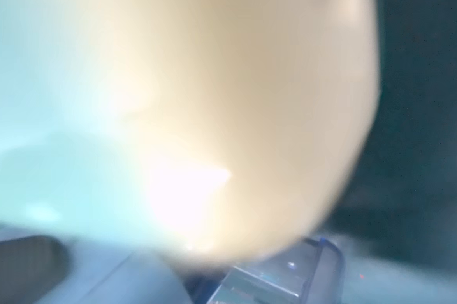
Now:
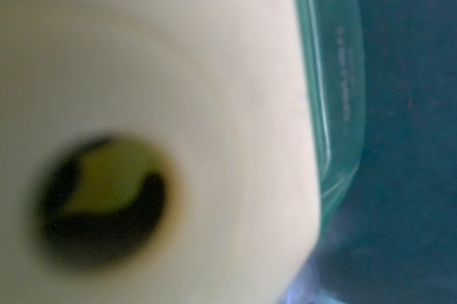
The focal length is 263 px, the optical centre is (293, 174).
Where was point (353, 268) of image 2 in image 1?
[372, 202]
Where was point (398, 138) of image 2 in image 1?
[408, 69]
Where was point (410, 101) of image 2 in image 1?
[417, 36]
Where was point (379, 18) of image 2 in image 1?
out of view
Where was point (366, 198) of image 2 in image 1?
[383, 130]
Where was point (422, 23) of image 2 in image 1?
out of view
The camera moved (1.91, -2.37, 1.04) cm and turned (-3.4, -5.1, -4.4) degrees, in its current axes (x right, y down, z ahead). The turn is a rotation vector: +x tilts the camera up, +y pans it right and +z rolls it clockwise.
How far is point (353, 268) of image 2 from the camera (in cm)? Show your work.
Same point in image 1: (372, 202)
Lens distortion: small, but non-square pixels can throw off triangulation
Estimated depth ≈ 9.2 cm
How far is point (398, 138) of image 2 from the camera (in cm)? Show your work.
Same point in image 1: (408, 69)
Lens distortion: small, but non-square pixels can throw off triangulation
Estimated depth ≈ 6.6 cm
